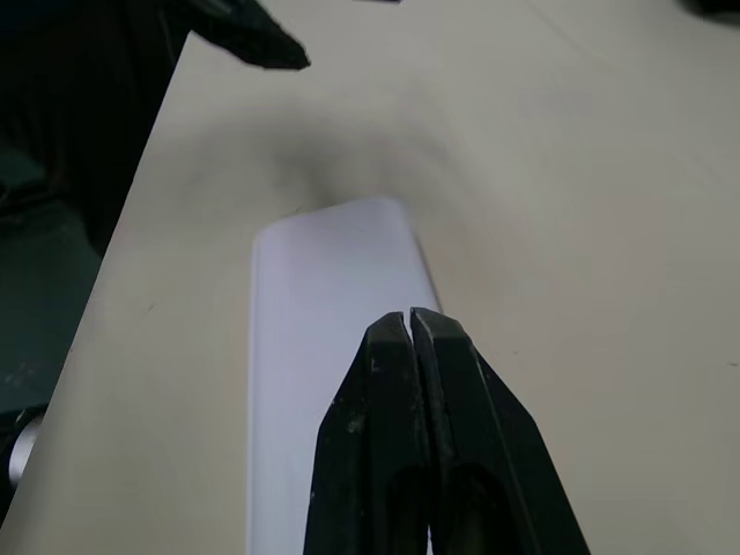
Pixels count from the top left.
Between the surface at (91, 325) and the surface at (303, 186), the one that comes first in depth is the surface at (91, 325).
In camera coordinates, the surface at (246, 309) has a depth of 24.6 centimetres.
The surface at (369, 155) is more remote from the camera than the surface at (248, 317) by 7.5 centimetres.
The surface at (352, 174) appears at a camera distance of 30.7 centimetres.
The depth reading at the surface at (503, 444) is 6.1 centimetres.
